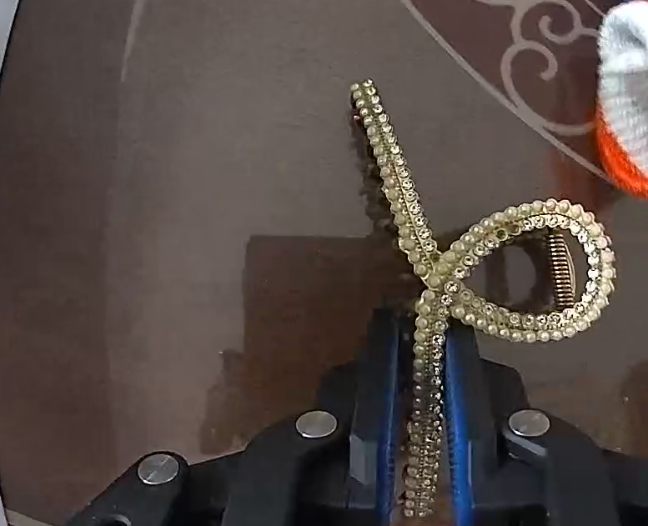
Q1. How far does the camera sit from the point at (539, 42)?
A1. 139 mm

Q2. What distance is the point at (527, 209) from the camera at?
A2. 114 mm

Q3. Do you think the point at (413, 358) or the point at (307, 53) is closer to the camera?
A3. the point at (413, 358)

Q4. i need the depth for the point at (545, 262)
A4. 137 mm

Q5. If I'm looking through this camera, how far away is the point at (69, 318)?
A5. 138 mm

